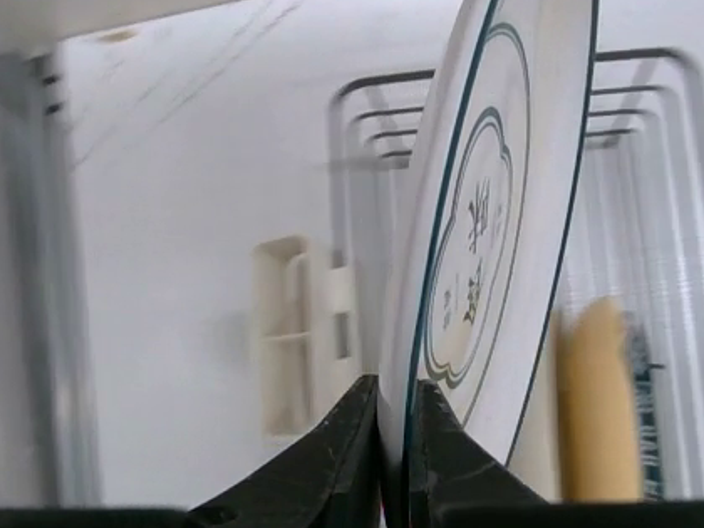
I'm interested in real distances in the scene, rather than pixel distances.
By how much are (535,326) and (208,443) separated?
0.39 metres

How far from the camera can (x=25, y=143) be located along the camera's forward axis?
26.69 inches

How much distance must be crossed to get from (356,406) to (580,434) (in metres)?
0.24

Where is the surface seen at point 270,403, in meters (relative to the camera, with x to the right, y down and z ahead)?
(-0.051, 0.089, 0.419)

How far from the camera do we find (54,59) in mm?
662

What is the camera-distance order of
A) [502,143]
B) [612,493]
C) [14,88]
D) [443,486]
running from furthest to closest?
[14,88] → [612,493] → [502,143] → [443,486]

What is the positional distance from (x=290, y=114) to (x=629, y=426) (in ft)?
1.33

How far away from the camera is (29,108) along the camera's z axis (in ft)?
2.17

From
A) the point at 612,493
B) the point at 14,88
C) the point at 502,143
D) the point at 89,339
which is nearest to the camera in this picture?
the point at 502,143

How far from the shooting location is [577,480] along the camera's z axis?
1.046 feet

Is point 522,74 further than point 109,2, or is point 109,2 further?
point 109,2

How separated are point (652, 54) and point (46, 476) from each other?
0.66 metres

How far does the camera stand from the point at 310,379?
0.41m

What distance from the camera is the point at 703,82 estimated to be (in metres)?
0.54

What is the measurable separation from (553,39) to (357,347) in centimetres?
30.6

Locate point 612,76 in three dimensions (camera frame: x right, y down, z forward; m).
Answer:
(0.224, -0.161, 0.557)

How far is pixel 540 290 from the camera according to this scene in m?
0.24

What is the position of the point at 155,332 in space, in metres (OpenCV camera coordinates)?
(-0.168, 0.060, 0.579)

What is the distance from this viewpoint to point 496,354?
0.678 ft

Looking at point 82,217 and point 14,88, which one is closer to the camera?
point 82,217

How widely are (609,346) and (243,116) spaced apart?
1.297 ft

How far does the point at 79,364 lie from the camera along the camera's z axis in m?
0.59

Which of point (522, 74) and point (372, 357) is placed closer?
point (522, 74)
